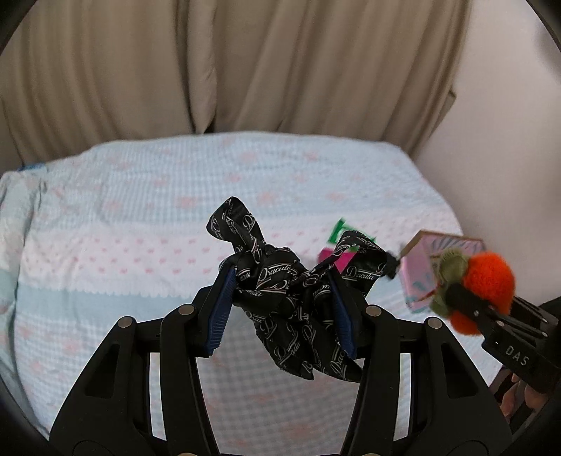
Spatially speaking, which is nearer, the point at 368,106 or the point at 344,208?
the point at 344,208

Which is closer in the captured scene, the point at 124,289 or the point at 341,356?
the point at 341,356

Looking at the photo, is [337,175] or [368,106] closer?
[337,175]

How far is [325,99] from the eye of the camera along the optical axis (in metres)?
0.759

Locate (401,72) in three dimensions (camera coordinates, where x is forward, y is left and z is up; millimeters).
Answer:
(668, -512, 609)

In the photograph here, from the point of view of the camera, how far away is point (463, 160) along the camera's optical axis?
0.706 metres

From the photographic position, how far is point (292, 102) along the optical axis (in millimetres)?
775

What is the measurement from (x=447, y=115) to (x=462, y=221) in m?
0.515

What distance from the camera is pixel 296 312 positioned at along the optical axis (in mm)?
97

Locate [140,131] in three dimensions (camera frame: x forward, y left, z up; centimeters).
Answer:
(61.8, 50.1, 30.4)

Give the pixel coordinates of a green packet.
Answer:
(340, 230)

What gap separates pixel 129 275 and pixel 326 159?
2.067 ft

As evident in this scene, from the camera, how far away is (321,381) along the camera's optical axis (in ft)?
0.940

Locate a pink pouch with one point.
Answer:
(328, 254)

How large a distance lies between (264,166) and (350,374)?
57.4 cm

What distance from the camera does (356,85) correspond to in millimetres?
710

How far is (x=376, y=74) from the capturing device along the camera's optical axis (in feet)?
2.175

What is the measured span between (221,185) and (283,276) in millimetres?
477

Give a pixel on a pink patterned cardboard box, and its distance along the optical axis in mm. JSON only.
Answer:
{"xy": [421, 267], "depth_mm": 401}

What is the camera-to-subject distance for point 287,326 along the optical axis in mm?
97
